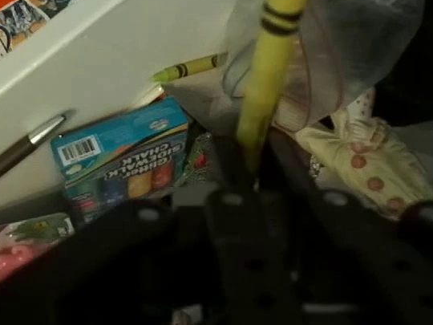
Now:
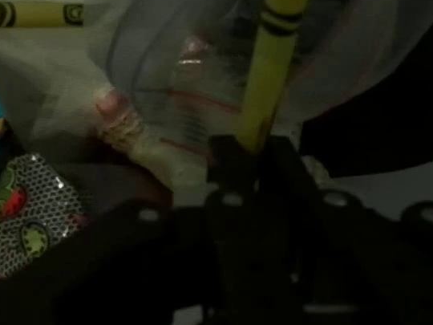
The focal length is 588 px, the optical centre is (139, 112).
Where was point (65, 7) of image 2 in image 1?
[212, 58]
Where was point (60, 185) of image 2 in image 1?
hidden
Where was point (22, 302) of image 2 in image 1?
on the gripper
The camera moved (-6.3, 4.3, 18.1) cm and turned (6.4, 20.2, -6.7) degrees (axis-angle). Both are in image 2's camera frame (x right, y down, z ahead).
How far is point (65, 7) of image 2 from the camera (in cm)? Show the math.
Match in image 1: (212, 58)
Lens distortion: small
With the camera's turn undone = (212, 58) rotated by (-6.4, -20.2, 6.7) degrees = (4, 121)
Parallax in y = 121 − 7 = 114 px
Pixels from centre = 121 − 112 = 9 px
Depth = (focal length × move down − pixels from centre × move ahead) ÷ parallax = (588 × 4.3 − 9 × 18.1) ÷ 114 = (2528.4 − 162.9) ÷ 114 = 2365.5 ÷ 114 = 20.8 cm
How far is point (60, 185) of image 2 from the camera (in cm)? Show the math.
Match in image 1: hidden, so can't triangulate
Estimated depth ≈ 22.0 cm
